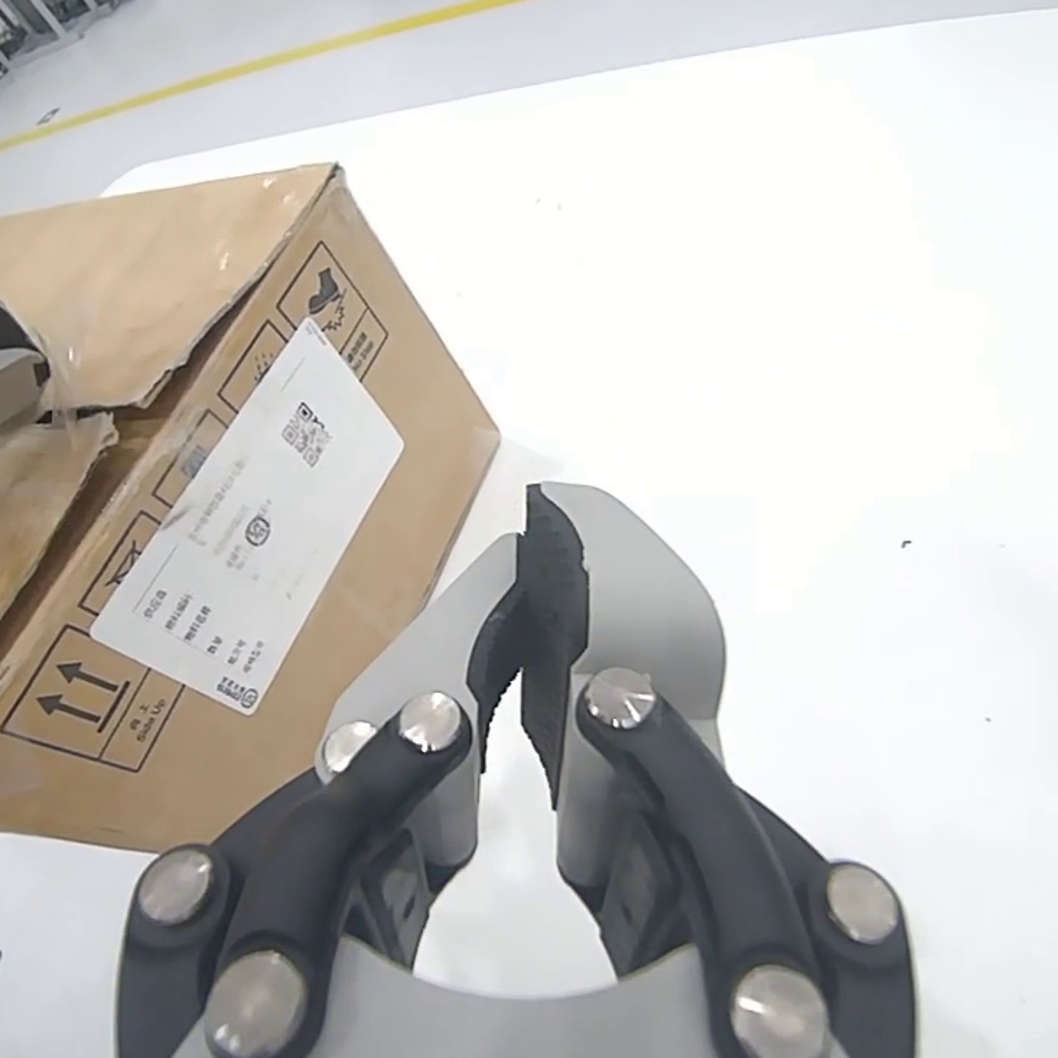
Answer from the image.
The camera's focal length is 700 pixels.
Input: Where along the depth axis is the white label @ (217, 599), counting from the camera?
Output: Somewhere near 23 centimetres.
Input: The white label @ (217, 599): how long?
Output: 12 centimetres.
